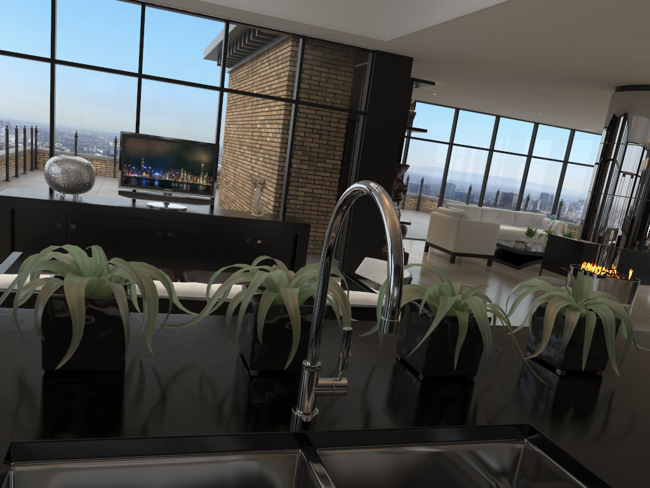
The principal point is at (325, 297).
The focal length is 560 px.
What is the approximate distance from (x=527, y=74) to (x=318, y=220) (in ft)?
9.98

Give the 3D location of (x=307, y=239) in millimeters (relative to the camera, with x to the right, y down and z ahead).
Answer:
(-192, -636, 6167)

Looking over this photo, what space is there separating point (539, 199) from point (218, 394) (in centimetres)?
1284

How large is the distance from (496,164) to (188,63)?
7.92 metres

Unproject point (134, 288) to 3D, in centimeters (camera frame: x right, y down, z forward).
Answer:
(-41, -2, 121)

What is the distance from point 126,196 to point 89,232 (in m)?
0.53

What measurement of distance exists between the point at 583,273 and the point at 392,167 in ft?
8.99

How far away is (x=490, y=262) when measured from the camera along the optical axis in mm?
9708

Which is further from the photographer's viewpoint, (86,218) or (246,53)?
(246,53)

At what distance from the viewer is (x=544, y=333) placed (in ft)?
4.32

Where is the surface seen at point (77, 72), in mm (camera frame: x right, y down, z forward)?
(-2531, -2301, 5737)

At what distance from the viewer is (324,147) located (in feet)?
22.1

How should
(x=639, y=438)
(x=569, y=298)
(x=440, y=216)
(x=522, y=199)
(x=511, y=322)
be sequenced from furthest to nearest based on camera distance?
(x=522, y=199)
(x=440, y=216)
(x=511, y=322)
(x=569, y=298)
(x=639, y=438)

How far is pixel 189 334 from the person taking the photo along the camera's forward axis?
1.30 metres

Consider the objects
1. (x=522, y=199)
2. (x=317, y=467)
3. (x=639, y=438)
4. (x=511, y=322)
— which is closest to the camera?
(x=317, y=467)

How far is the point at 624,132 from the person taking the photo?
655 cm

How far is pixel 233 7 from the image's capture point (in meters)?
5.42

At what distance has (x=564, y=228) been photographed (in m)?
11.9

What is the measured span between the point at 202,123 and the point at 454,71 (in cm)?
333

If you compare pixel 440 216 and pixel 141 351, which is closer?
pixel 141 351

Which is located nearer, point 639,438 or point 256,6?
point 639,438

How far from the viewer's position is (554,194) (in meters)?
12.7

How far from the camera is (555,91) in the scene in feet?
25.2
